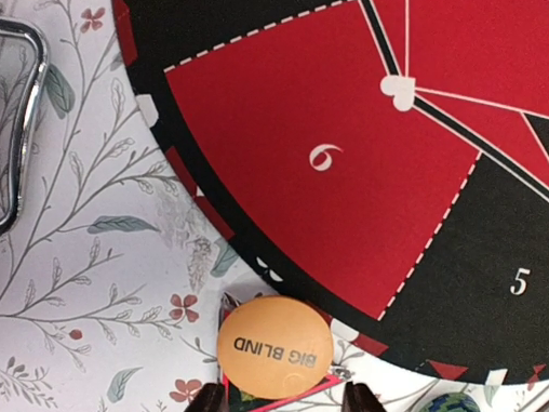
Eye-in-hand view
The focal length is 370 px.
Q: From this vantage point, how far off is the surface at (x=396, y=386)? (in centimeters)
A: 15.9
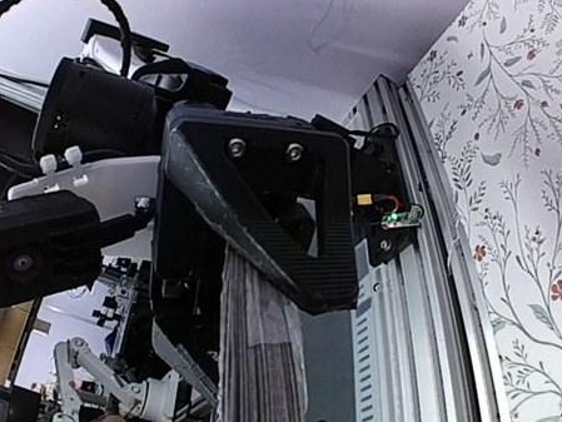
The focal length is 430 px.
Q: From this vantage point, how far off is the surface at (x=548, y=293)? (in centimeters)
A: 26.2
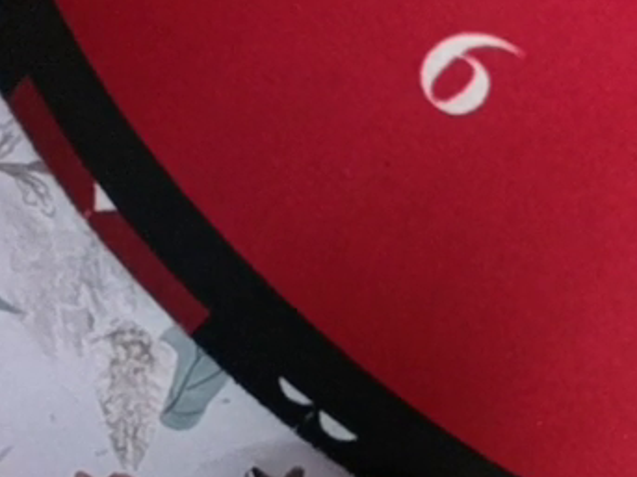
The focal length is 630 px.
Q: From this vantage point, how far off is the surface at (x=476, y=288)? (in centimeters)
A: 8.4
